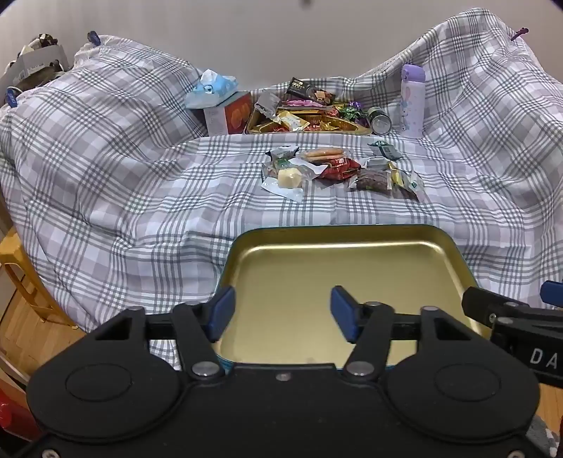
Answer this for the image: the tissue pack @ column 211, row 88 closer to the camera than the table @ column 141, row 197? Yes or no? no
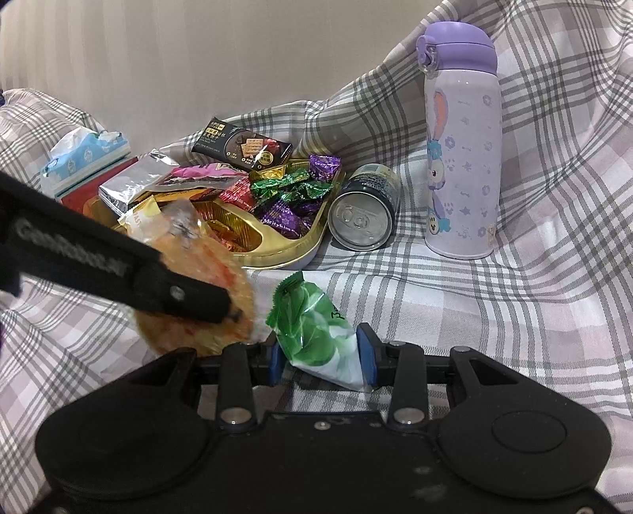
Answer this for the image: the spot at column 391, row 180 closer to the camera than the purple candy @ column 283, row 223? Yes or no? no
